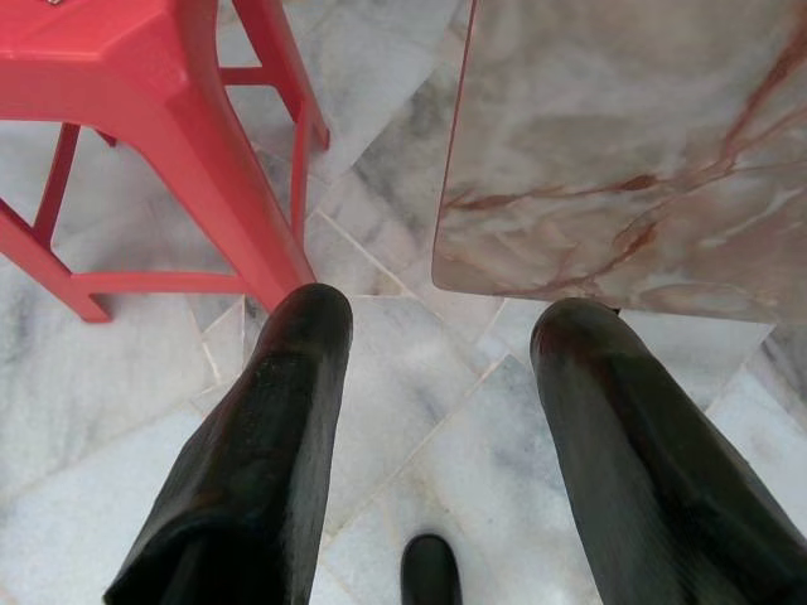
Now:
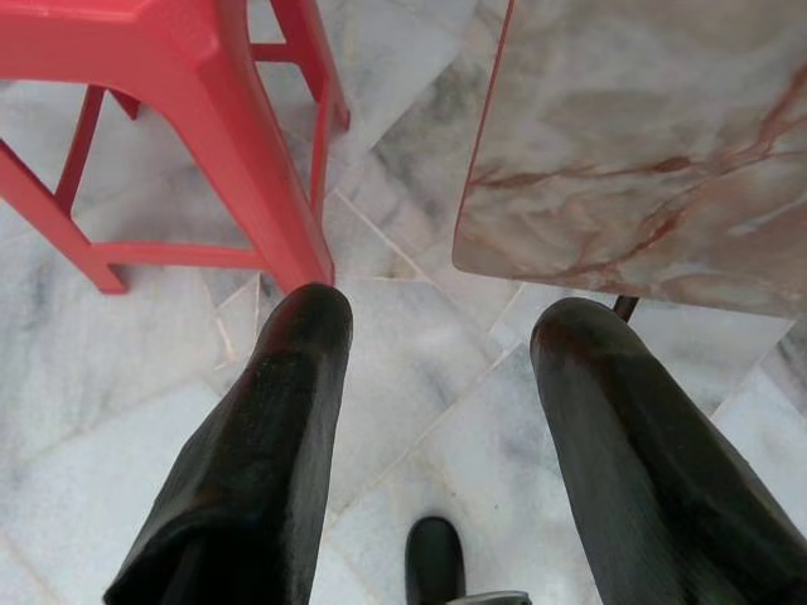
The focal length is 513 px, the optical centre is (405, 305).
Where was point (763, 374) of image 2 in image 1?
[749, 375]
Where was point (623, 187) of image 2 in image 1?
[594, 205]
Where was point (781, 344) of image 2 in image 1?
[765, 345]
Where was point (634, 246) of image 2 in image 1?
[610, 260]
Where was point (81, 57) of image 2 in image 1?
[49, 97]
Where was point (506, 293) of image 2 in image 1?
[491, 306]
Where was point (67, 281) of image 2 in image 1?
[49, 312]
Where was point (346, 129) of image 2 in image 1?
[325, 148]
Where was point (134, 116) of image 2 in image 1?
[112, 143]
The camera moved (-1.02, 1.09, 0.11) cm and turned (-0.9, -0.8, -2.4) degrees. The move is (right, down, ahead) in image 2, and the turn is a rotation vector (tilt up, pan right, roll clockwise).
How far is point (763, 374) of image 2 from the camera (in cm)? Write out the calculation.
In image 1: (749, 375)
Lens distortion: small
With the camera's turn undone = (749, 375) rotated by (0.9, 0.8, 2.4) degrees = (756, 382)
Disparity in y = 382 − 374 = 8 px, too small to triangulate
Estimated depth ≈ 70.6 cm
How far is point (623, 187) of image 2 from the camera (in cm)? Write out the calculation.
In image 1: (594, 205)
Lens distortion: small
With the camera's turn undone = (594, 205) rotated by (0.9, 0.8, 2.4) degrees = (607, 204)
Disparity in y = 204 − 187 = 17 px
Pixels from centre = 204 − 305 = -101 px
Depth = (focal length × move down − pixels from centre × move ahead) / disparity = (513 × 1.09 − (-101) × 0.11) / 17 = (559.17 − (-11.11)) / 17 = 570.28 / 17 = 33.5 cm
